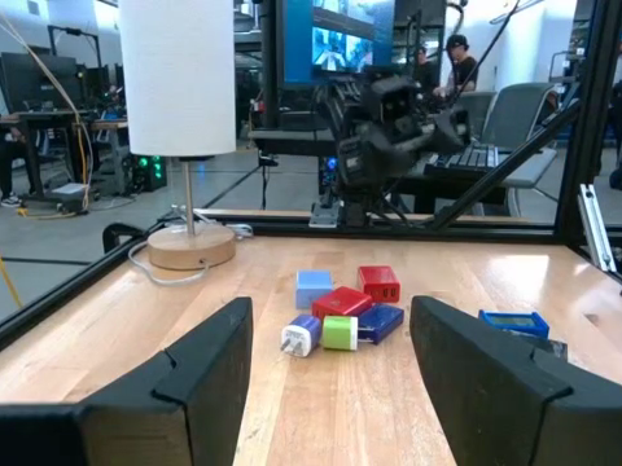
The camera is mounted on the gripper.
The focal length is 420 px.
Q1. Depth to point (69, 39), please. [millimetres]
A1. 4829

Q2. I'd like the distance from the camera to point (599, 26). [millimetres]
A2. 631

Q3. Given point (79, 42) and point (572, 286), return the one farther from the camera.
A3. point (79, 42)

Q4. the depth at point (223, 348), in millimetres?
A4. 77

